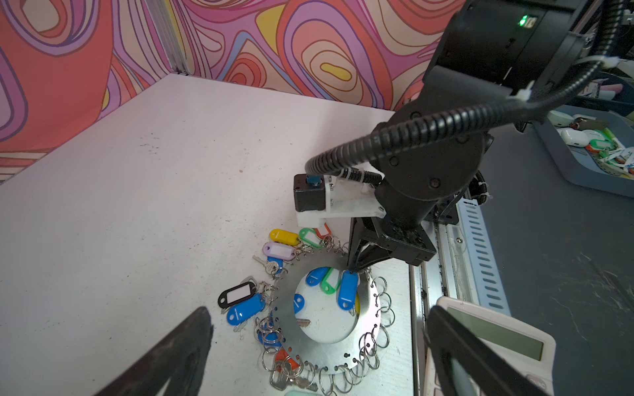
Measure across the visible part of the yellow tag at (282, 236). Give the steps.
True size ~ 4.9 cm
Edges: (269, 233), (299, 241)
Size in pixels = sqrt((299 - 269)**2 + (241 - 233)**2) = 31 px
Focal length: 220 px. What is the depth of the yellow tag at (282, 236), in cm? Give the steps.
Depth = focal length * true size / size in pixels = 220 * 4.9 / 31 = 34.8 cm
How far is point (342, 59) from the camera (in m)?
0.617
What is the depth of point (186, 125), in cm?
52.3
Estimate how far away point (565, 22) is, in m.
0.101
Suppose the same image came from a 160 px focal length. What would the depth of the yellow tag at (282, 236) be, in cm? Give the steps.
Depth = focal length * true size / size in pixels = 160 * 4.9 / 31 = 25.3 cm
